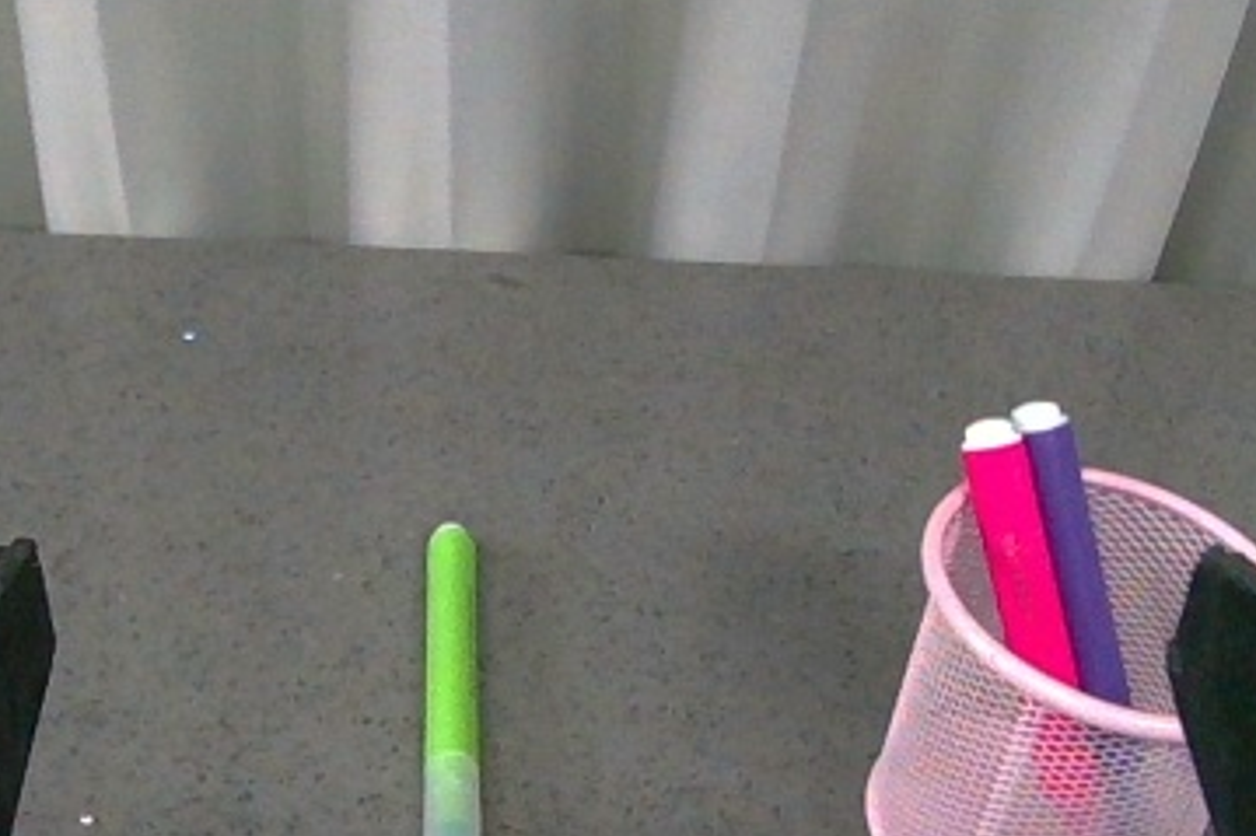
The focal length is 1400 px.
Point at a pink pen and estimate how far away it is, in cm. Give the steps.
Position in the image: (1005, 498)
Edge pixels: (987, 422), (1044, 671)
Size in pixels = sqrt((1044 - 987)**2 + (671 - 422)**2) = 255 px
Physical size ~ 6.0 cm
Distance from the camera = focal length * physical size / size in pixels = 1400 * 6.0 / 255 = 32.9 cm
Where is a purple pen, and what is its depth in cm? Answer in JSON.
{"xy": [1044, 428], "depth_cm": 32.4}
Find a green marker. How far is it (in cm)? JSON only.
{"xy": [453, 561], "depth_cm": 46.3}
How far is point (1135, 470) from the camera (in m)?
0.544
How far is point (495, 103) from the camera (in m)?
0.623
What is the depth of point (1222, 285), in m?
0.708
